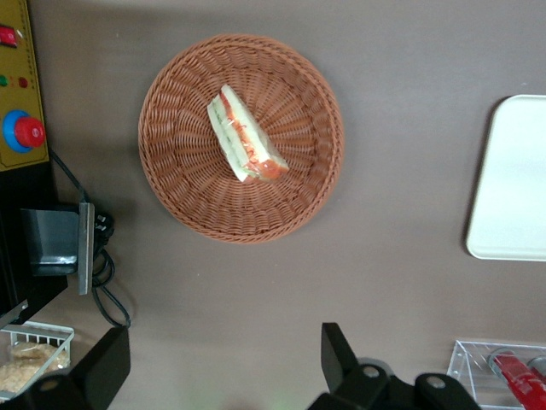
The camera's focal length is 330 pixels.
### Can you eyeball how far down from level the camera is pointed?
73 degrees

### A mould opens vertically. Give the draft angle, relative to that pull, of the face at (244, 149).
53 degrees

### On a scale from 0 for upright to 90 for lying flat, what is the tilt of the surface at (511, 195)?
89 degrees

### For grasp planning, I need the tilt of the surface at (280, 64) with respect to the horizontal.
62 degrees

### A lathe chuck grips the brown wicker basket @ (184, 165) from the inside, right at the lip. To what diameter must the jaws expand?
28 cm

